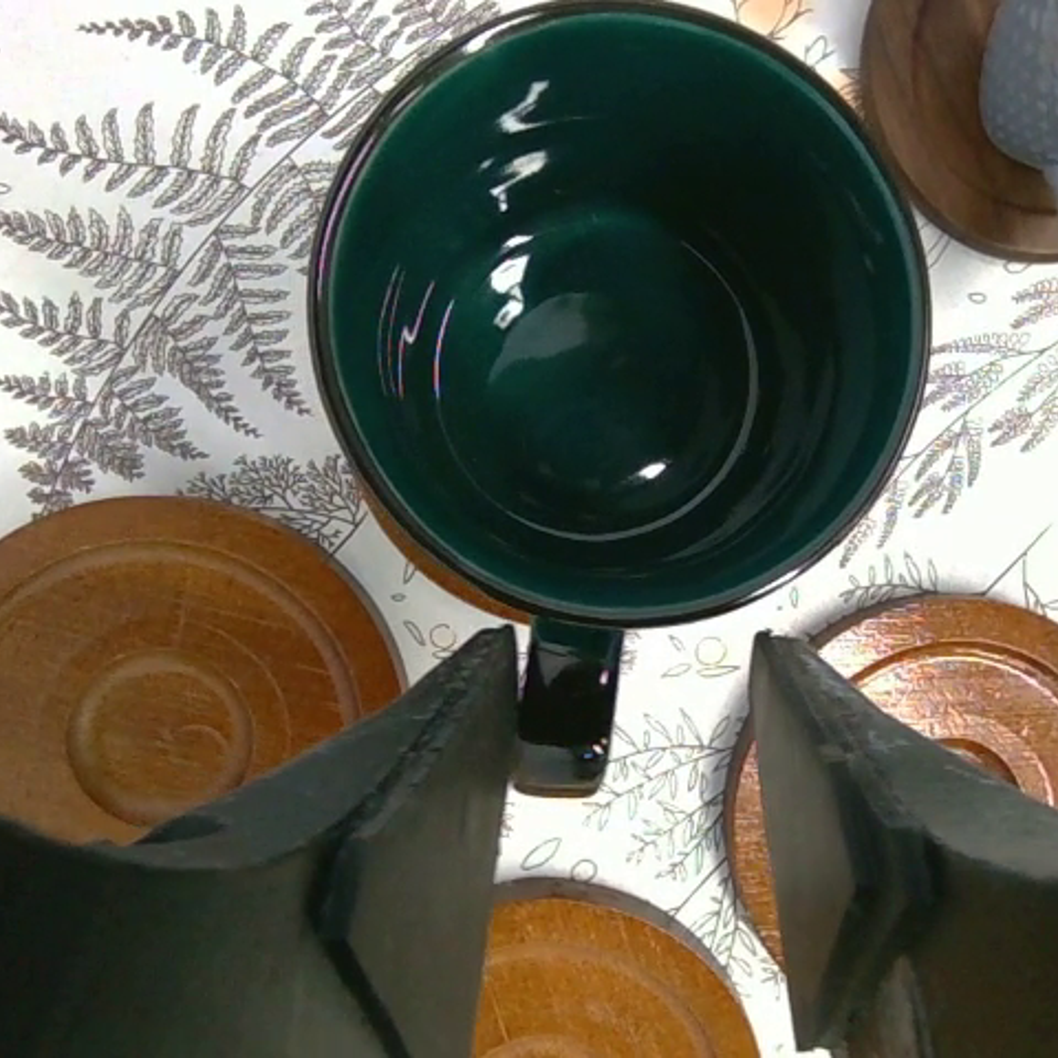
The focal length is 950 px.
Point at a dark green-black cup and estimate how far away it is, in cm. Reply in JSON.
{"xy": [616, 276], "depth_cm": 18.7}
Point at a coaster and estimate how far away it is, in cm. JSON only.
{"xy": [148, 649], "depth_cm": 21.0}
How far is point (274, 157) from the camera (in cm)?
21.5
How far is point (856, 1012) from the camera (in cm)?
7.4
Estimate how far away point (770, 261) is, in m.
0.168
